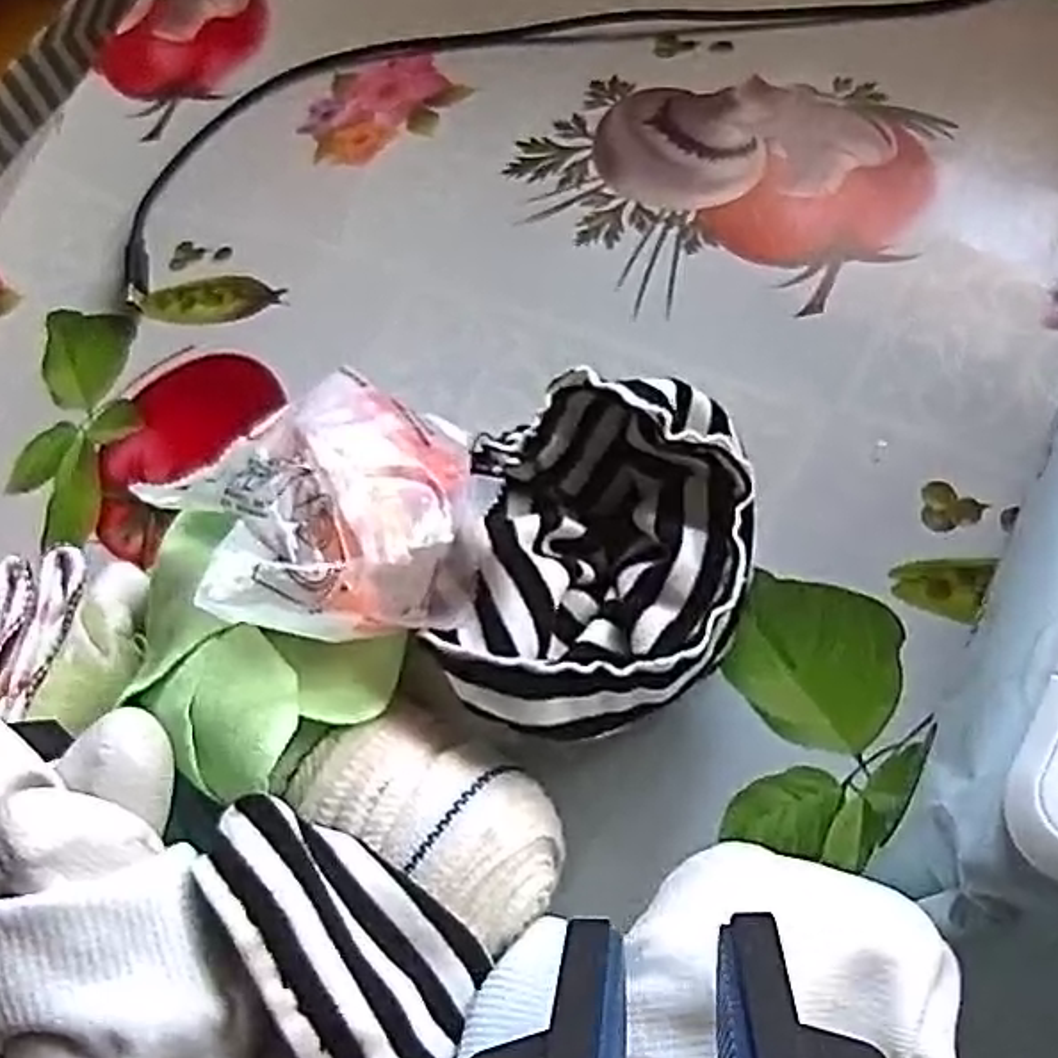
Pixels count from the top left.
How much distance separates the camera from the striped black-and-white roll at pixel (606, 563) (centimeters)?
The striped black-and-white roll at pixel (606, 563) sits about 21.2 cm away.
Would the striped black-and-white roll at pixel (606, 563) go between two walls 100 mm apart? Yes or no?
Yes
